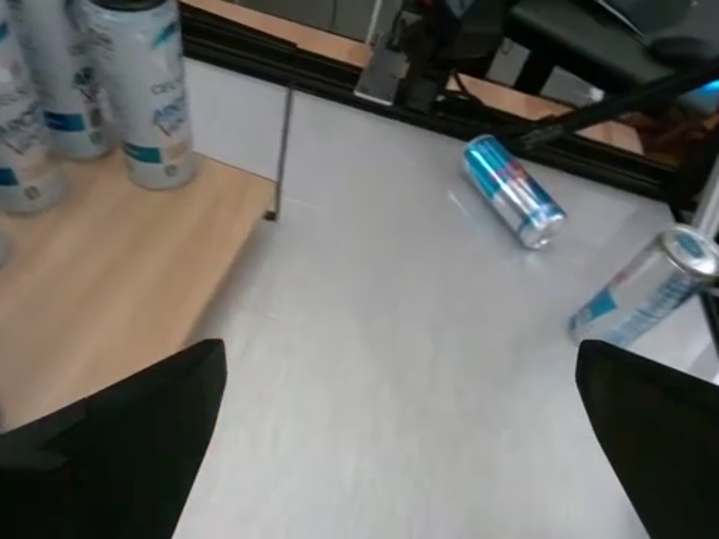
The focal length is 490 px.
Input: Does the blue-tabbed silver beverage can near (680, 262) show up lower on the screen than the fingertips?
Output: no
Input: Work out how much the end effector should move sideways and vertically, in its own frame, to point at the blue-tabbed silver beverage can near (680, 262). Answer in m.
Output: right by 0.238 m / down by 0.061 m
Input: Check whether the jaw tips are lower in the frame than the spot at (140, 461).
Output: no
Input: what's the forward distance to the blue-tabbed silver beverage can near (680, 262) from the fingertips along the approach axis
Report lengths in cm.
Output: approximately 25.2 cm
